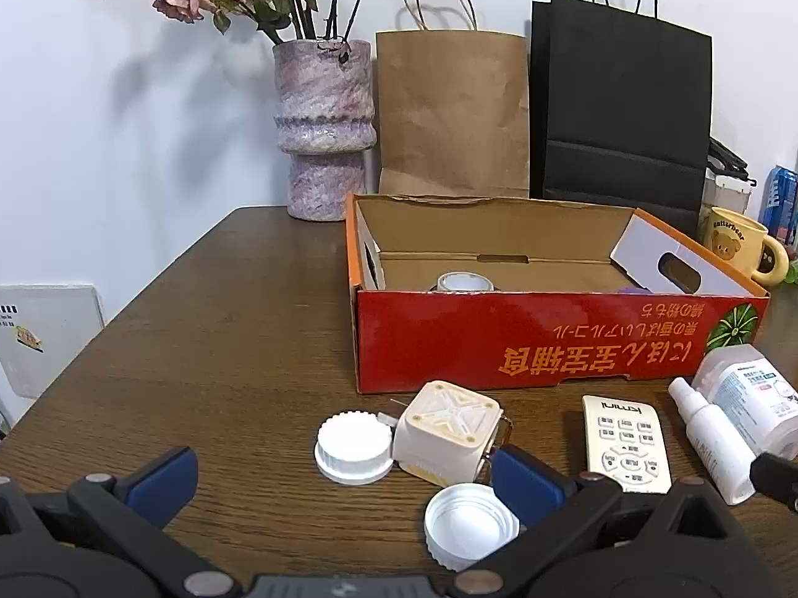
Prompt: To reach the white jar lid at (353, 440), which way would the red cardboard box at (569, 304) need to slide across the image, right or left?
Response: Left

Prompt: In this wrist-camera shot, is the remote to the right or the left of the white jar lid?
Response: Right

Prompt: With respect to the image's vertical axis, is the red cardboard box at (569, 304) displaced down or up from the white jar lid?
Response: Up

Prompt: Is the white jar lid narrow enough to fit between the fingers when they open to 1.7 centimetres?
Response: No

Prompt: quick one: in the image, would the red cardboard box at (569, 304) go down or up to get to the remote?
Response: Down

